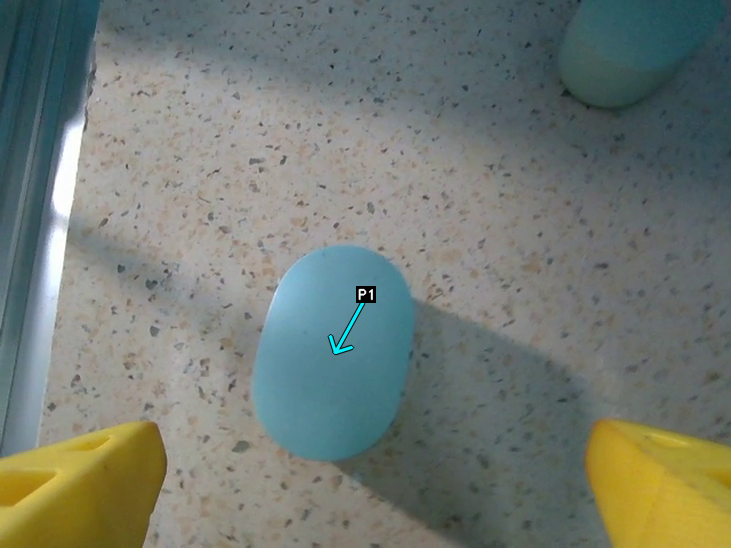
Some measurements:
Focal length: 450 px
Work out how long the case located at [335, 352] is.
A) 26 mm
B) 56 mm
B
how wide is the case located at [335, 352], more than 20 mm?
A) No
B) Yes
B
